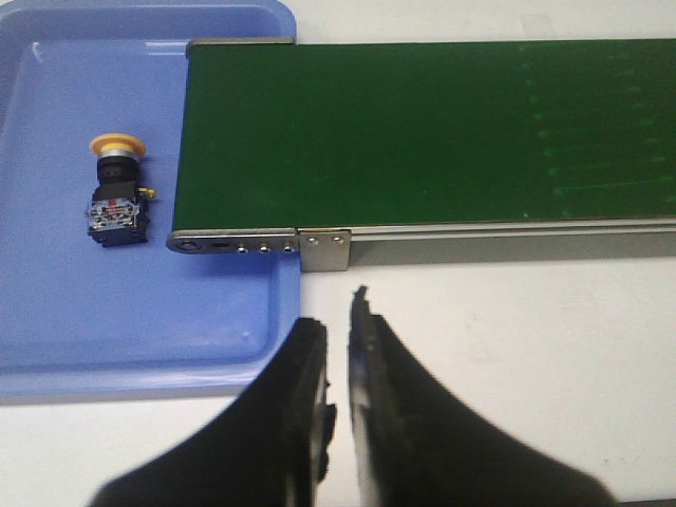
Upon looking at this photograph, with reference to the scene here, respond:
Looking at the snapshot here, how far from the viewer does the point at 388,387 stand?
82 millimetres

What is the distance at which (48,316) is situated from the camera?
356mm

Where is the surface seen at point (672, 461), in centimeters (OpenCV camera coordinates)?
(20.8, 14.4, 32.5)

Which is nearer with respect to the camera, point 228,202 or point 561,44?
point 228,202

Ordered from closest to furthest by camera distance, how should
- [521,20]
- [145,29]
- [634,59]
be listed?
1. [634,59]
2. [145,29]
3. [521,20]

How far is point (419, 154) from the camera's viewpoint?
0.341 meters

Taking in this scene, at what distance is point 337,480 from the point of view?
1.047ft

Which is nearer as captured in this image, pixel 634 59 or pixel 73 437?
pixel 73 437

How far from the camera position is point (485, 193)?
12.99 inches

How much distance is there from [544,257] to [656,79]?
14.6 cm

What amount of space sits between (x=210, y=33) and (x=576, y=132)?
31.2 centimetres

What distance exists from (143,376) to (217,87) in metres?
0.197

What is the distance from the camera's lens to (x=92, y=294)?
36.3 centimetres

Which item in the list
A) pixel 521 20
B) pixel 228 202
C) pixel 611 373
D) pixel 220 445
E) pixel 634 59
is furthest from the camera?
pixel 521 20

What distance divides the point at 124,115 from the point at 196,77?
10.0 centimetres

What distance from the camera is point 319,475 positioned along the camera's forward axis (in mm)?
108

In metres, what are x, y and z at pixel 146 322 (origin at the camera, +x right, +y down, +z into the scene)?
(-0.131, 0.063, 0.355)

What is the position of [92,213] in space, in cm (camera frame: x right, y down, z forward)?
(-16.9, -1.1, 35.8)

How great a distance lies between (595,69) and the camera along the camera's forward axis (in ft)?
1.219

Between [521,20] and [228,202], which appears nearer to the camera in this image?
[228,202]

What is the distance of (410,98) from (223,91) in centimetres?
13.0

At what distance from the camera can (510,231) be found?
12.93 inches

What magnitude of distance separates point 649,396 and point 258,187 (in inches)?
11.34
